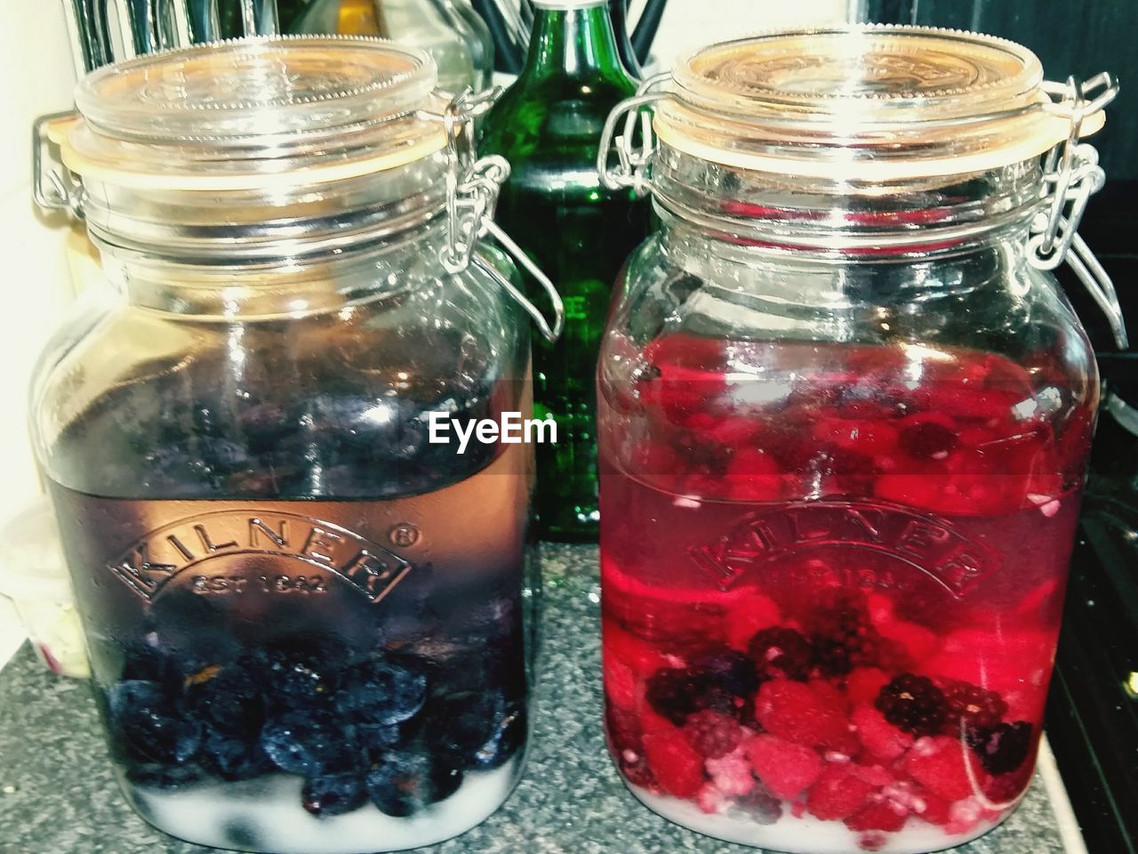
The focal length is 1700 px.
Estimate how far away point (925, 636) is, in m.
0.419
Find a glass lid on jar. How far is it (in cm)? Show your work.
Location: (862, 104)
Endpoints: (658, 104), (1101, 114)
Size in pixels = √((1101 - 658)² + (114 - 104)²) = 443 px
Real size ≈ 10.4 cm
Distance = focal length · real size / size in pixels = 1700 · 10.4 / 443 = 39.9 cm
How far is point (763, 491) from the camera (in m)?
0.417
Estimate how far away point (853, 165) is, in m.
0.387
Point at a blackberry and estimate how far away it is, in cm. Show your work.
Location: (694, 695)
Endpoints: (646, 687), (754, 704)
Size in pixels = √((754 - 646)² + (704 - 687)²) = 109 px
Real size ≈ 2.8 cm
Distance = focal length · real size / size in pixels = 1700 · 2.8 / 109 = 43.7 cm
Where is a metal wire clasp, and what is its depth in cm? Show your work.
Location: (1076, 195)
Endpoints: (1071, 78), (1121, 348)
Size in pixels = √((1121 - 1071)² + (348 - 78)²) = 275 px
Real size ≈ 6.7 cm
Distance = focal length · real size / size in pixels = 1700 · 6.7 / 275 = 41.4 cm
